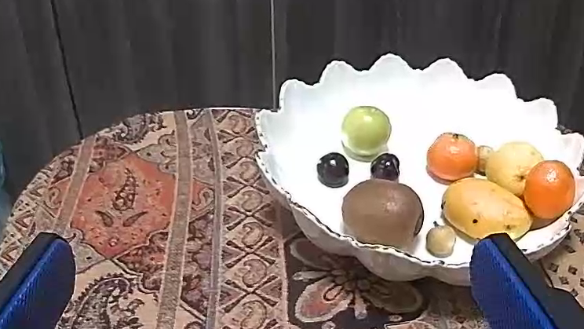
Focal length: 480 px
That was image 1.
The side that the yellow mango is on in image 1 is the right.
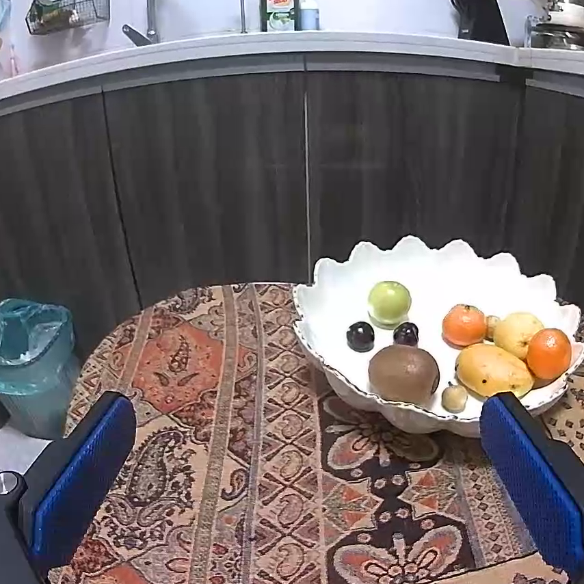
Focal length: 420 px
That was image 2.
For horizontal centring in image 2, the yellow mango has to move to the left.
